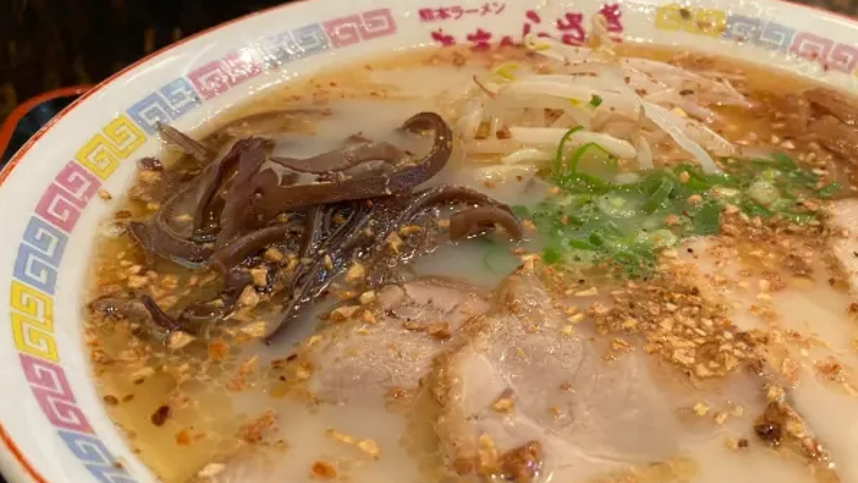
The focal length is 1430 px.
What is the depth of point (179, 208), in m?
0.295
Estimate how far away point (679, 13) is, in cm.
38.5
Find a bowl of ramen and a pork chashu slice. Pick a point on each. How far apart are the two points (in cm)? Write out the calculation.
Bowl of ramen: at (590, 348), depth ≈ 27.5 cm
Pork chashu slice: at (578, 398), depth ≈ 26.3 cm
Difference across the image ≈ 0.9 cm
Depth difference = 27.5 - 26.3 = 1.2 cm
Distance = √(difference across the image² + depth difference²) = √(0.9² + 1.2²) = 1.5 cm
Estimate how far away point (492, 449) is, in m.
0.247
